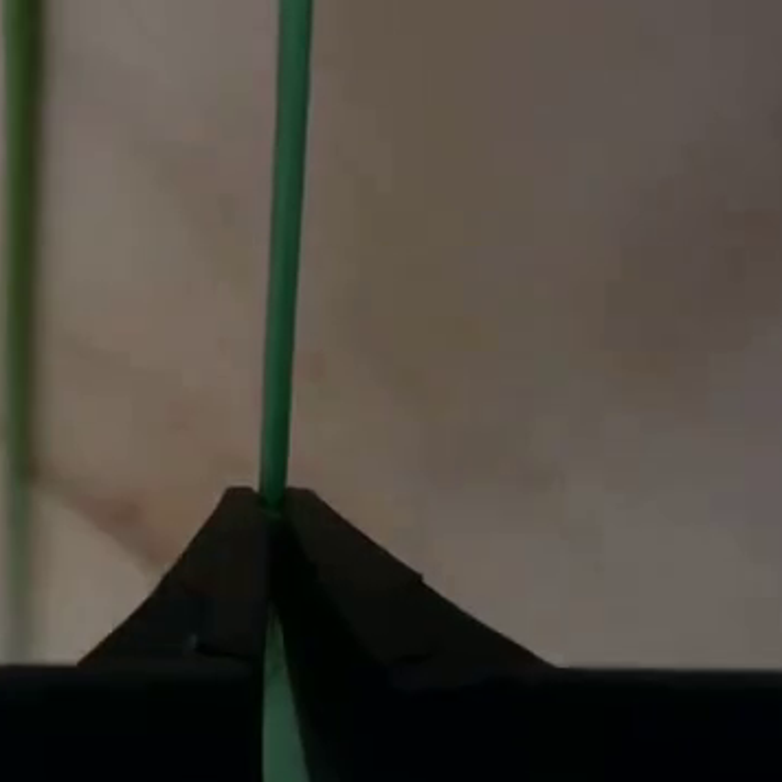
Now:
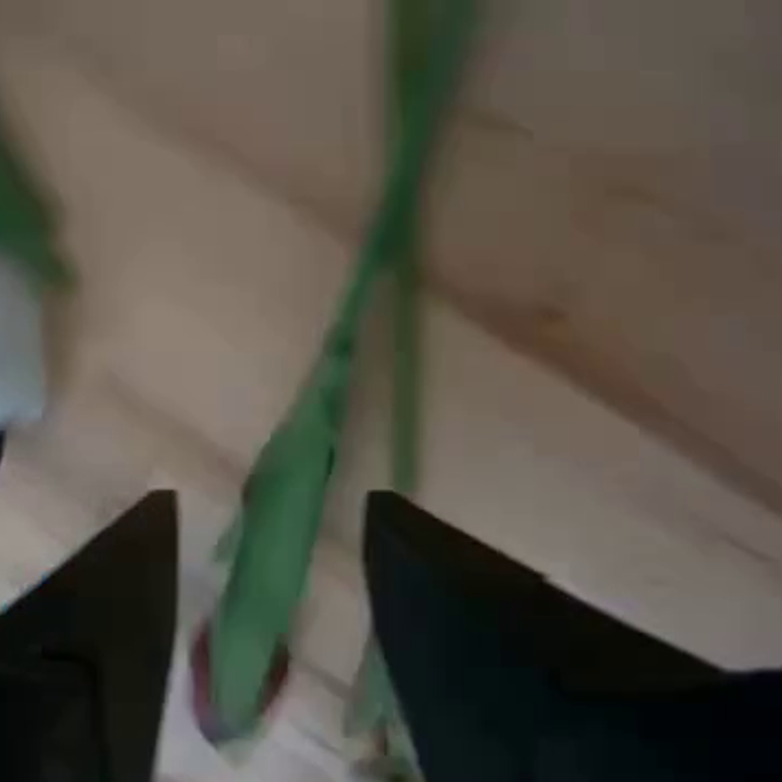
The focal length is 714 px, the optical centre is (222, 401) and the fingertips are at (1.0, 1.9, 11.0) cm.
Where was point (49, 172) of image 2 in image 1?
out of view
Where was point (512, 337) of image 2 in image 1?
[101, 523]
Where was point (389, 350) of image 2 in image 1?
[7, 523]
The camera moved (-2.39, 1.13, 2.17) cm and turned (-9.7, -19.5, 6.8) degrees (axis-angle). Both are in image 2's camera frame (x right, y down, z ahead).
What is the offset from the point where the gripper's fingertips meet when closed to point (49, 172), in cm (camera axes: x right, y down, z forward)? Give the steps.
In image 1: out of view, so can't triangulate
Depth by eye: about 15.5 cm
Right of the camera = (x - centre x) * depth / focal length = (49 - 222) * 15.5 / 714 = -3.8 cm
Down from the camera = (y - centre y) * depth / focal length = (172 - 401) * 15.5 / 714 = -5.0 cm
Offset = (right, down, depth) - fingertips = (-3.8, -5.0, 15.5) - (1.0, 1.9, 11.0) = (-4.8, -6.9, 4.5) cm
Would closing now pinch that exact spot? no
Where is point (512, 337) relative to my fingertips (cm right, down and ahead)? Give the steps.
In image 1: (101, 523)
Lens distortion: small
Corrected for the turn = (101, 523) rotated by (9.7, 19.5, -6.8) degrees = (354, 399)
Shift in x = 354 - 512 = -158 px
Pixels from centre = 354 - 222 = 132 px
Depth = (focal length * move right - pixels from centre * move ahead) / shift = (714 * (-2.39) - 132 * 2.17) / (-158) = (-1706.46 - 286.44) / (-158) = -1992.9 / (-158) = 12.6 cm
Right of the camera = (x - centre x) * depth / focal length = (512 - 222) * 12.6 / 714 = 5.1 cm
Down from the camera = (y - centre y) * depth / focal length = (337 - 401) * 12.6 / 714 = -1.1 cm
Offset = (right, down, depth) - fingertips = (5.1, -1.1, 12.6) - (1.0, 1.9, 11.0) = (4.1, -3.0, 1.6) cm
Would closing now pinch that exact spot? no
